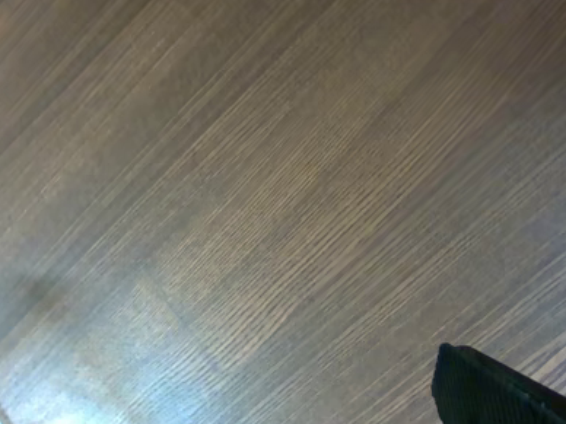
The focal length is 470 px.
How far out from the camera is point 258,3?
0.363 m

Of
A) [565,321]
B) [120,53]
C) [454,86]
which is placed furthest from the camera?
[120,53]

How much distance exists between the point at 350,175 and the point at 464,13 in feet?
0.438

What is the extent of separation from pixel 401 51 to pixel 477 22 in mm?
51

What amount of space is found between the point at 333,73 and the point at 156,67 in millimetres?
144

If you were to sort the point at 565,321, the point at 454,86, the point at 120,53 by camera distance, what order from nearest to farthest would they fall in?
the point at 565,321 → the point at 454,86 → the point at 120,53

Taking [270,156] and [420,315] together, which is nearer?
[420,315]

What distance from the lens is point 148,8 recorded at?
38.3 centimetres

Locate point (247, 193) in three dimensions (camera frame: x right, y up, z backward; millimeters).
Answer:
(-27, 14, -351)

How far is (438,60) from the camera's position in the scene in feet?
1.092

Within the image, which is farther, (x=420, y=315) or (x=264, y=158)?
(x=264, y=158)

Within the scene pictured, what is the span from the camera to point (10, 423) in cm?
37.3

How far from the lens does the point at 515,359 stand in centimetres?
30.8

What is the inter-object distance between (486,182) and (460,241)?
41mm

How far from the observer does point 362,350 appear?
0.325 metres

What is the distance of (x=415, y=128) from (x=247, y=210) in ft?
0.423

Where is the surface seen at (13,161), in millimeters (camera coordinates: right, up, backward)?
(-243, 46, -397)

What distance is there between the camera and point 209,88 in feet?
1.198

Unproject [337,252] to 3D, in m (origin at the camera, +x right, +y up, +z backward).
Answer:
(0.036, -0.028, -0.334)

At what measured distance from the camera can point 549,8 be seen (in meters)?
0.322

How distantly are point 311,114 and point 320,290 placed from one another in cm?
12.6

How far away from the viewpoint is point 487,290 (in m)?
0.314
